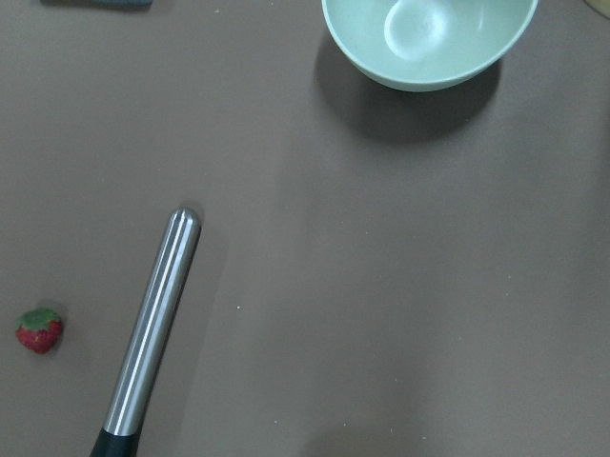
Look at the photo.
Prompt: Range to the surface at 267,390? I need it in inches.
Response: 12.8 inches

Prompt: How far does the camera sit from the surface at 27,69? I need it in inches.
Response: 15.5 inches

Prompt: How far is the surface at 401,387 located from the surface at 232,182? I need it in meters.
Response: 0.197 meters

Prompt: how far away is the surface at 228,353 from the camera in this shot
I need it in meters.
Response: 0.334 meters

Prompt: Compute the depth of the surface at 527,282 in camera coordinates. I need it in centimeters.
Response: 30.0 centimeters

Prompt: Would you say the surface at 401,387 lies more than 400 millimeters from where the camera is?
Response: nope

